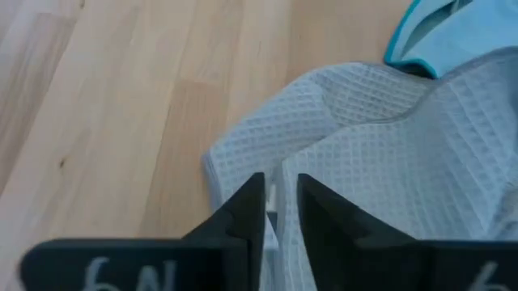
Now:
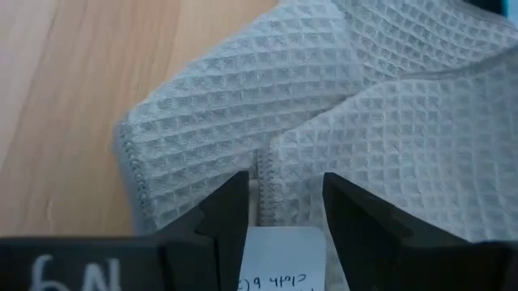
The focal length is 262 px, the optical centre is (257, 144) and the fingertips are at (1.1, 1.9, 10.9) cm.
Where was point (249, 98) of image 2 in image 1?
[270, 139]
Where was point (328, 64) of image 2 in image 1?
[312, 119]
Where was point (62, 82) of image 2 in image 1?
[175, 141]
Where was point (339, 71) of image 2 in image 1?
[319, 122]
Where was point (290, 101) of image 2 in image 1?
[292, 140]
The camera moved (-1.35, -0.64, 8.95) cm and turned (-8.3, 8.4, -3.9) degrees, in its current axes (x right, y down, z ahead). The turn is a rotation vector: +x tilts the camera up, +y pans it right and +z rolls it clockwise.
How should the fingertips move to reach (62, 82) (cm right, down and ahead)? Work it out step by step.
In image 1: (175, 141)
Lens distortion: small
Without the rotation = (175, 141) rotated by (8.3, -8.4, 3.9) degrees = (131, 94)
Disparity in x = 131 - 62 = 69 px
Pixels from centre = 131 - 257 = -126 px
Depth = (focal length * move right - pixels from centre * move ahead) / disparity = (262 * (-1.35) - (-126) * 8.95) / 69 = (-353.7 - (-1127.7)) / 69 = 774 / 69 = 11.2 cm
Right of the camera ~ -8.5 cm
Down from the camera ~ -2.7 cm
From the fingertips = (right, down, depth) - fingertips = (-8.5, -2.7, 11.2) - (1.1, 1.9, 10.9) = (-9.6, -4.6, 0.3) cm
Between the fingers? no
